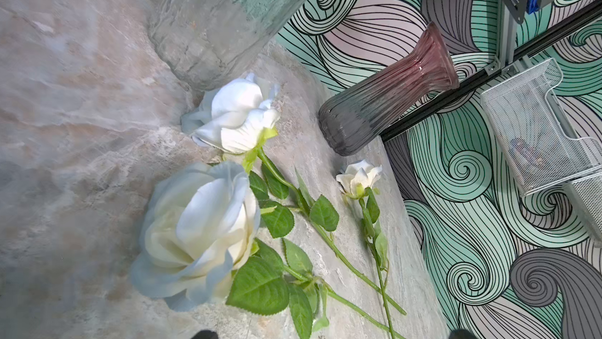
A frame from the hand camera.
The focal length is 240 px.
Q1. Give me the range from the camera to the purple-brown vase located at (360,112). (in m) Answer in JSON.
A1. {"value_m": 0.405}

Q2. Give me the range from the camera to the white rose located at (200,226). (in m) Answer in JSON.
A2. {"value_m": 0.127}

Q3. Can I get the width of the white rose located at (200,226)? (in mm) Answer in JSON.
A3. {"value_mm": 66}

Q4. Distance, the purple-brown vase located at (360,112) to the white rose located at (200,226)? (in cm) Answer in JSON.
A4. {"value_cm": 33.9}

